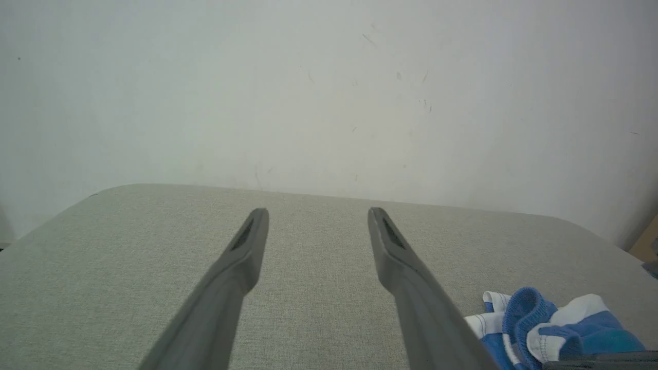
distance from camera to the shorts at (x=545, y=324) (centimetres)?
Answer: It's about 21.3 cm away.
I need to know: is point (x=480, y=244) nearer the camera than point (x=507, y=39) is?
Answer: Yes.
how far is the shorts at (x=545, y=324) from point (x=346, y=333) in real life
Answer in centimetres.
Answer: Roughly 17.6 cm in a straight line.
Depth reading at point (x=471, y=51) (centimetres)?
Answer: Depth: 57.8 cm.
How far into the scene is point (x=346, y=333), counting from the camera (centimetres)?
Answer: Point (x=346, y=333) sits about 23.6 cm away.
